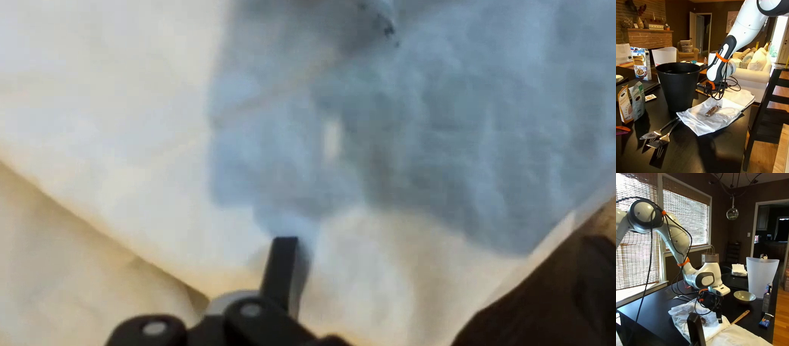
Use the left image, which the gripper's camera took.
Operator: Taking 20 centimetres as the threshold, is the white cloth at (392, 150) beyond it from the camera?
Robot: no
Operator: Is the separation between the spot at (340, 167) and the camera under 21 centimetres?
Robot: yes
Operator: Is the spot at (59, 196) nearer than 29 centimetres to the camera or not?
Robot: yes
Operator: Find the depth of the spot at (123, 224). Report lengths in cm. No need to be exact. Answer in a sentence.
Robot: The camera is 16 centimetres from the spot at (123, 224).
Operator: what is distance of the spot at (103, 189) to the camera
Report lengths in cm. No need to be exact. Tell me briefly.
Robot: Around 16 centimetres.
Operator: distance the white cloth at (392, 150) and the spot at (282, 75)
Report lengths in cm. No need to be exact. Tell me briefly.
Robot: About 4 centimetres, straight-line.
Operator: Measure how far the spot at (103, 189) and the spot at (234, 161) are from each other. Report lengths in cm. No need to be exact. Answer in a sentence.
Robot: I'd say 4 centimetres.
